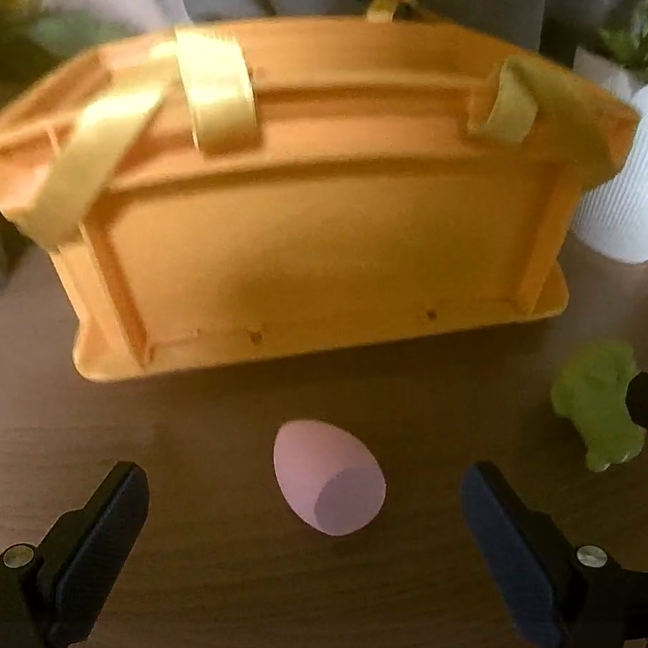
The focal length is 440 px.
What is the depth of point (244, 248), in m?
0.182
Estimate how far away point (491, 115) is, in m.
0.130
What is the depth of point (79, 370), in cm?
20.6
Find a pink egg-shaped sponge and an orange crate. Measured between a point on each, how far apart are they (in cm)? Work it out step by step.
Pink egg-shaped sponge: pixel (330, 486), depth: about 14.9 cm
Orange crate: pixel (309, 233), depth: about 18.1 cm
Gap across the image: about 9.6 cm
Depth gap = 18.1 - 14.9 = 3.2 cm
Distance = sqrt(gap across the image^2 + depth gap^2) = sqrt(9.6^2 + 3.2^2) = 10.1 cm
